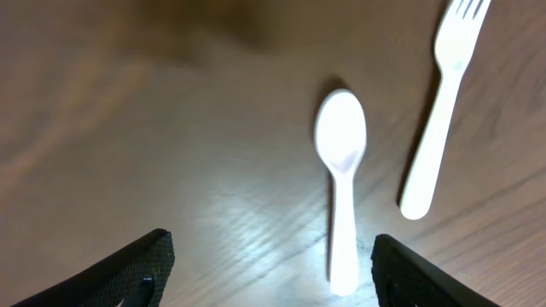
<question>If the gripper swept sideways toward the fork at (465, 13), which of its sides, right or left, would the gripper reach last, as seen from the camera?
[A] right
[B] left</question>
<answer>[A]</answer>
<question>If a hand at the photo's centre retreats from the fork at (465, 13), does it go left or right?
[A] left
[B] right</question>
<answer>[A]</answer>
